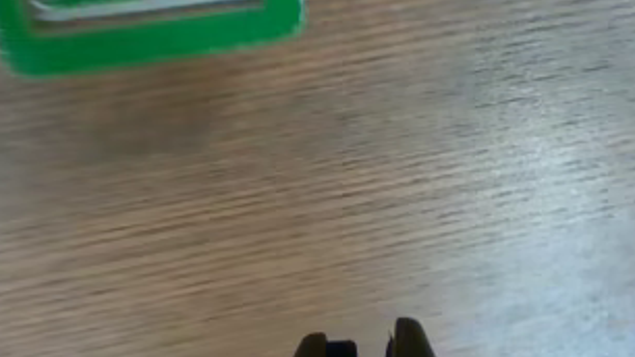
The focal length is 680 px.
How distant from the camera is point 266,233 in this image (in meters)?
0.126

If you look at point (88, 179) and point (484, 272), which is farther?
point (484, 272)

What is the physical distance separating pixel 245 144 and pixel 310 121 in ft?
0.037

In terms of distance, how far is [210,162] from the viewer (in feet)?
0.374

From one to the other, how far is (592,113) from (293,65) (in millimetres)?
57

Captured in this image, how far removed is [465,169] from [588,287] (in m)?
0.051

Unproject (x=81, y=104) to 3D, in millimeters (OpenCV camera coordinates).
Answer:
(-36, -11, 103)

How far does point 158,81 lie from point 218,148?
0.016m

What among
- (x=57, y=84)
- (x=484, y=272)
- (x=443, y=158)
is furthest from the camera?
(x=484, y=272)

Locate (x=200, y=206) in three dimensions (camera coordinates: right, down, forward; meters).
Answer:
(-0.020, 0.005, 0.119)

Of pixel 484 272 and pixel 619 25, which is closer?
pixel 619 25

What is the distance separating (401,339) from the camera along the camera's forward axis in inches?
3.63

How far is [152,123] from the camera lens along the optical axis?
0.108m

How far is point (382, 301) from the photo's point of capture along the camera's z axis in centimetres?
14.3

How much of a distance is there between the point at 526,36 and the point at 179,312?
8.3cm

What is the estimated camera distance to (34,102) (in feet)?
0.334

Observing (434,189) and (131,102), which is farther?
(434,189)

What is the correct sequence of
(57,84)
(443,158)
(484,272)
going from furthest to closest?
(484,272) > (443,158) > (57,84)

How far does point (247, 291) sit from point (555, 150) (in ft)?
0.213

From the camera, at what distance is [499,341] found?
15.8cm

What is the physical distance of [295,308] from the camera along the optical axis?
0.139 m

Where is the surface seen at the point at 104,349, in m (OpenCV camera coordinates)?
(-0.042, 0.034, 0.137)

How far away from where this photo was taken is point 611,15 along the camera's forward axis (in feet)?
0.359
